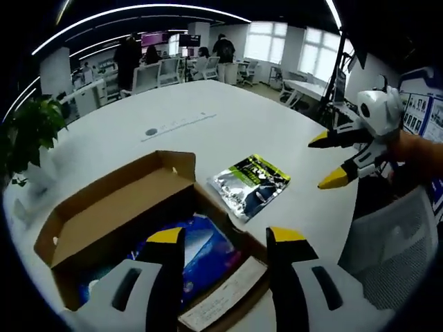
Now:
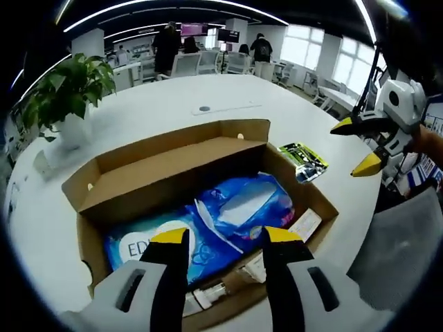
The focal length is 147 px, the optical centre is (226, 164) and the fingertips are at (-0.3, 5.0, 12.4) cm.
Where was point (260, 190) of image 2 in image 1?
[194, 238]
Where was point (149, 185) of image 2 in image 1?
[99, 239]
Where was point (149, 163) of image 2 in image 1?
[102, 208]
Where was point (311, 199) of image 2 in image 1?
[252, 246]
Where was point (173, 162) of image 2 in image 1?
[117, 210]
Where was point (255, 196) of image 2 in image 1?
[189, 245]
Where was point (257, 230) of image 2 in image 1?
[190, 284]
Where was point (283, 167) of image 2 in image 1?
[217, 210]
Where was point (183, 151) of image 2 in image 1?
[129, 190]
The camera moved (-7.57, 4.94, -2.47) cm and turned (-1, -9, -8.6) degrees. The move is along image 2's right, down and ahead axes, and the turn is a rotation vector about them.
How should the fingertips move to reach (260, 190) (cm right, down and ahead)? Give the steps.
Match in image 1: (194, 238)
Lens distortion: too large to triangulate
Depth by eye ≈ 19.2 cm
Right of the camera ≈ 4.6 cm
Down from the camera ≈ 3.5 cm
Offset = (right, down, depth) - fingertips = (4.6, 3.5, 19.2) - (-0.3, 5.0, 12.4) = (4.9, -1.5, 6.8) cm
Would the fingertips close on that exact spot? no
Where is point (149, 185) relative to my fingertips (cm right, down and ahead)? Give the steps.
Match in image 1: (99, 239)
Lens distortion: too large to triangulate
Depth by eye ≈ 14.7 cm
Right of the camera ≈ -8.7 cm
Down from the camera ≈ 2.4 cm
Offset = (right, down, depth) - fingertips = (-8.7, 2.4, 14.7) - (-0.3, 5.0, 12.4) = (-8.4, -2.6, 2.3) cm
Would the fingertips close on that exact spot? no
